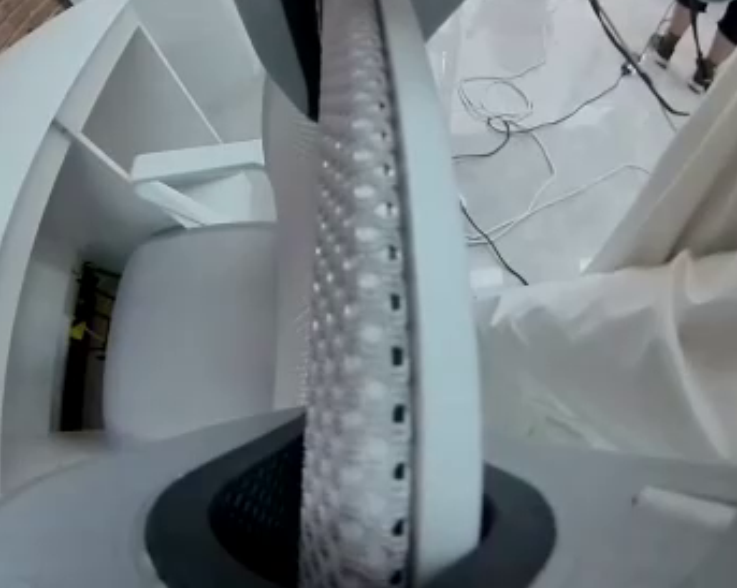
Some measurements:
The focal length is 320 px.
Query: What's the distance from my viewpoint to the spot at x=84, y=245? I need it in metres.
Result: Roughly 0.683 m.
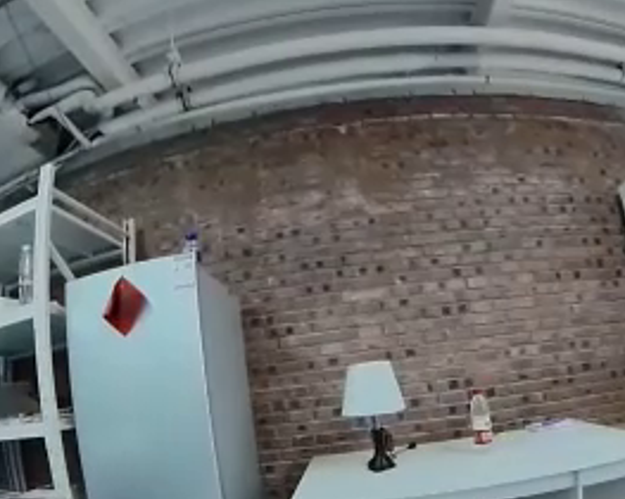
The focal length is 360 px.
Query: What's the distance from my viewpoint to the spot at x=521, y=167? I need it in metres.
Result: Roughly 1.819 m.
